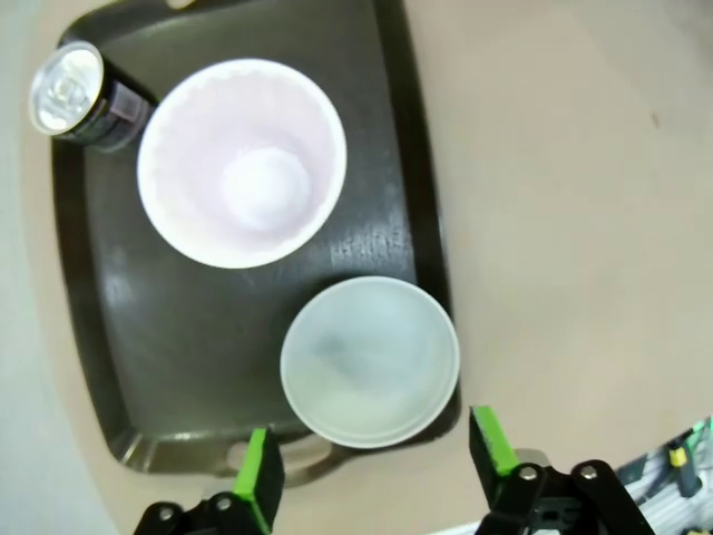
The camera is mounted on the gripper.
The cup located at <242, 162> or the dark can located at <84, 94>, which one's closer? Return JSON.
Answer: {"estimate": "dark can"}
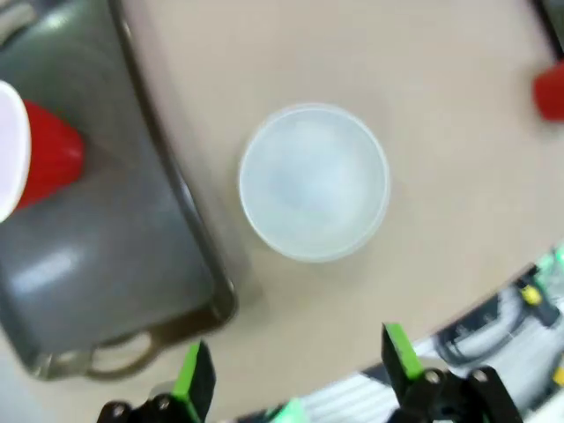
The loose white bowl located at <313, 181> or the red cup located at <53, 157>, which one's closer? Return JSON.
Answer: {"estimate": "red cup"}
